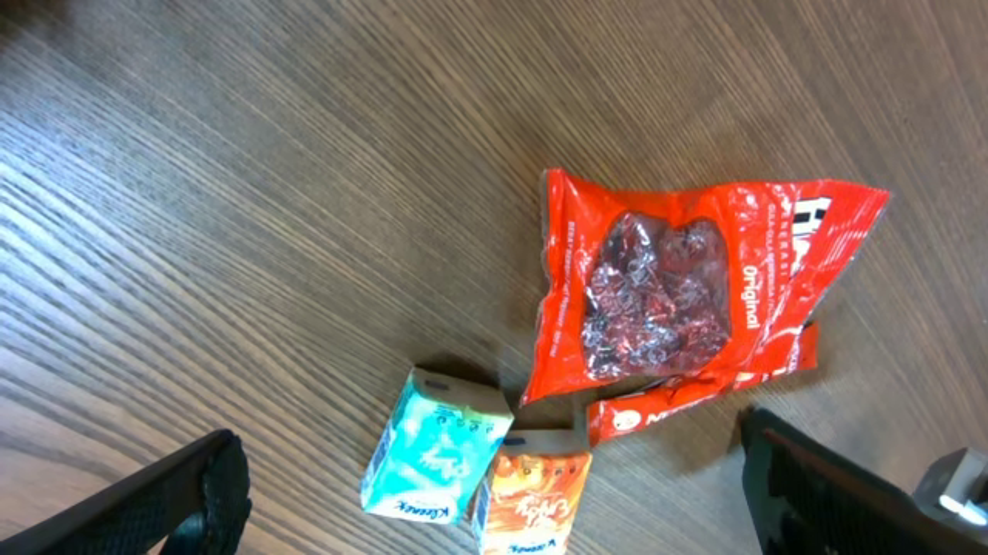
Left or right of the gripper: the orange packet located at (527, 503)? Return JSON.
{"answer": "right"}

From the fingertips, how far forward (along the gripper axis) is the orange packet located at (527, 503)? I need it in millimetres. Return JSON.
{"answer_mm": 113}

